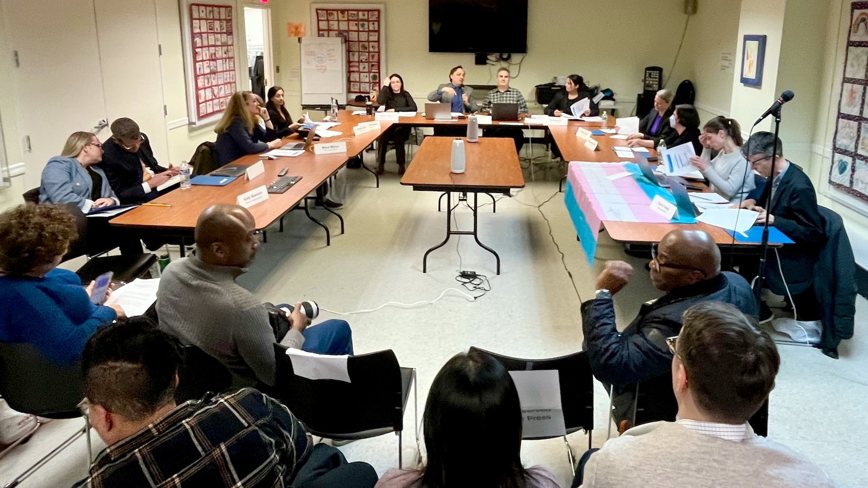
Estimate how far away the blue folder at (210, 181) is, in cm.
429.7
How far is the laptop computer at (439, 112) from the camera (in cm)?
722.3
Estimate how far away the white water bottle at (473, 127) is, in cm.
592.6
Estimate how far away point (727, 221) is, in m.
3.443
